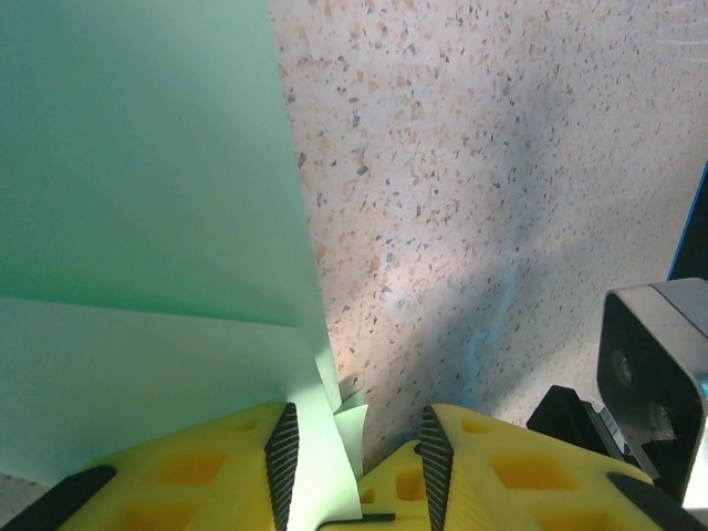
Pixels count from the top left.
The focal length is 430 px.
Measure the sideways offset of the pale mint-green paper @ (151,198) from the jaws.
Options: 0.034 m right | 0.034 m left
0.034 m left
